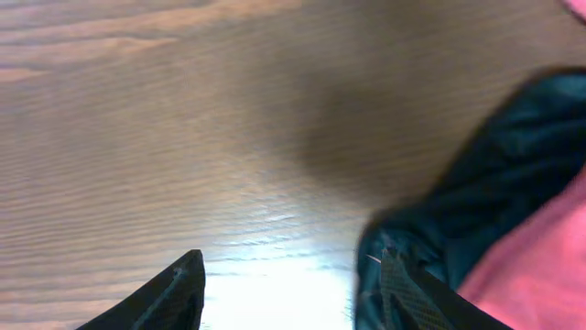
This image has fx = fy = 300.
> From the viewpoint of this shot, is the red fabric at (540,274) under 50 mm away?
No.
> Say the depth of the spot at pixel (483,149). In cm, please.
17.2 cm.
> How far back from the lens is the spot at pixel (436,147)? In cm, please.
17.7 cm.
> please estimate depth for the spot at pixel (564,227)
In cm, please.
13.4 cm.
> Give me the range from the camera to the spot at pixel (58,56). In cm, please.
21.4 cm.
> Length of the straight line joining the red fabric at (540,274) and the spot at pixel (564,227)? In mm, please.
24 mm.
